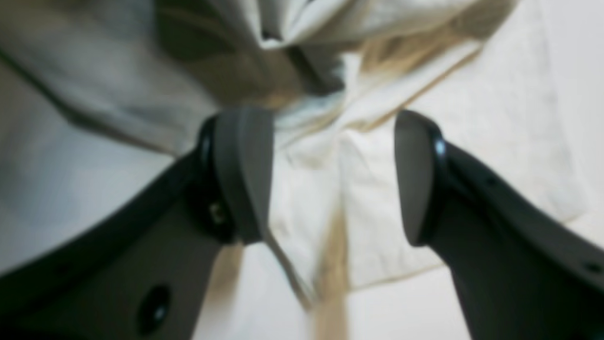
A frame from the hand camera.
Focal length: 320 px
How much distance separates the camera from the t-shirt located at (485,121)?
around 16.1 cm
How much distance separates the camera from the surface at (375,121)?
around 14.7 cm
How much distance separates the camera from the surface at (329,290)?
around 15.1 cm
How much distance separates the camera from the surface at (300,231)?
around 14.3 cm
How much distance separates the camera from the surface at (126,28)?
around 13.3 cm
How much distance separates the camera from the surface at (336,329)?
around 15.5 cm
